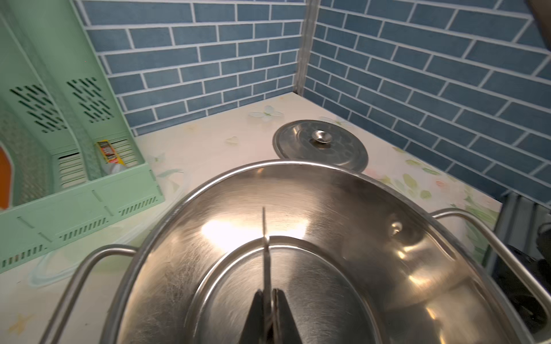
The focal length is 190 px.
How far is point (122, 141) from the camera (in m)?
0.480
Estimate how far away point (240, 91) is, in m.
0.656
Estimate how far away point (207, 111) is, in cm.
62.1
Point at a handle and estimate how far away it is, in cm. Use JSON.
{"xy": [81, 271], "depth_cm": 12.4}
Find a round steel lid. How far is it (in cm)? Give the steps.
Location: (312, 140)
Endpoints: (274, 134), (366, 151)
Size in pixels = sqrt((366 - 274)**2 + (151 - 134)**2) = 94 px
Real size ~ 25.8 cm
Depth = focal length * real size / size in pixels = 190 * 25.8 / 94 = 52.1 cm
